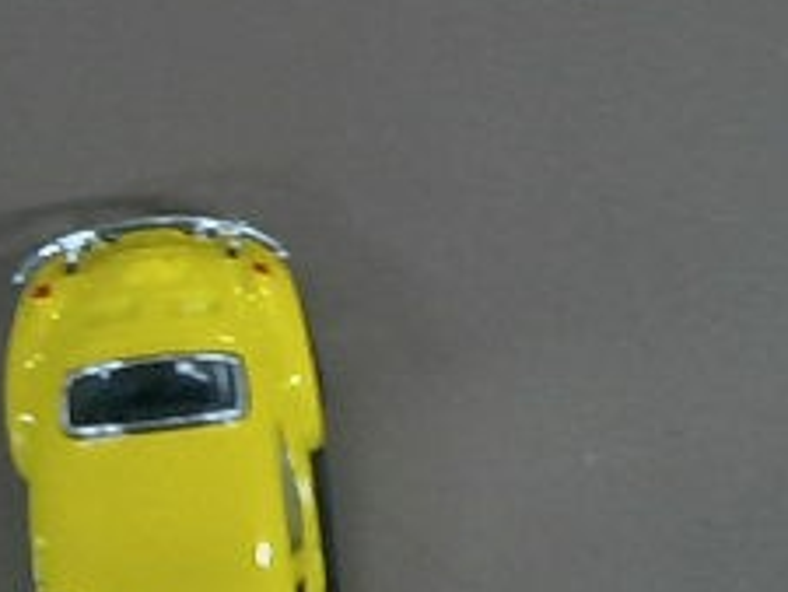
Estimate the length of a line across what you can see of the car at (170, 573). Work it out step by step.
Real size ≈ 4.1 cm
Endpoints: (38, 588), (327, 556)
Apparent size = √((327 − 38)² + (588 − 556)²) = 291 px
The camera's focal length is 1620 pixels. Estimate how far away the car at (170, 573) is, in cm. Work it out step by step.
Depth = focal length × real size ÷ apparent size = 1620 × 4.1 ÷ 291 = 22.8 cm
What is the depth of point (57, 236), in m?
0.26
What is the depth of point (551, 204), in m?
0.27
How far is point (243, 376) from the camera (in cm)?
23.4
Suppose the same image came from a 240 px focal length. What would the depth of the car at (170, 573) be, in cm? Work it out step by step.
Depth = focal length × real size ÷ apparent size = 240 × 4.1 ÷ 291 = 3.4 cm
